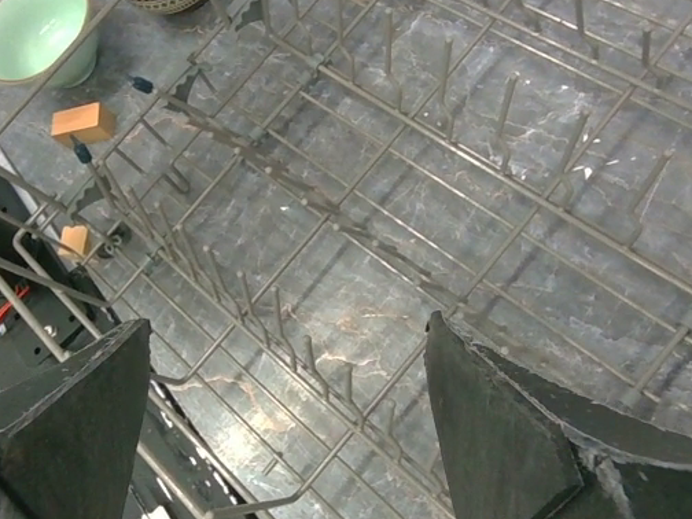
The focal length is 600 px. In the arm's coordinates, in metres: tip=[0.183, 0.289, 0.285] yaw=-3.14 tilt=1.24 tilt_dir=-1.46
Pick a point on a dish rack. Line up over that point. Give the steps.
Dish rack: at (483, 180)
Spot straight below the gripper: (413, 421)
Offset right in the picture ≈ 0.061 m
Offset up in the picture ≈ 0.169 m
Picture right, in the arm's axes = (cos(yaw), sin(yaw)) = (cos(-3.14), sin(-3.14)) = (-1.000, -0.002)
Picture up, in the arm's axes = (-sin(yaw), cos(yaw)) = (0.002, -1.000)
Move = offset right · picture right + offset up · picture up = 0.061 · (-1.000, -0.002) + 0.169 · (0.002, -1.000) = (-0.061, -0.169) m
Goal = tip + move = (0.183, 0.289) + (-0.061, -0.169) = (0.122, 0.120) m
Distance to move = √((-0.061)² + (-0.169)²) = 0.180 m
Lined up already (within 0.02 m)? 0.180 ≥ 0.02, so no
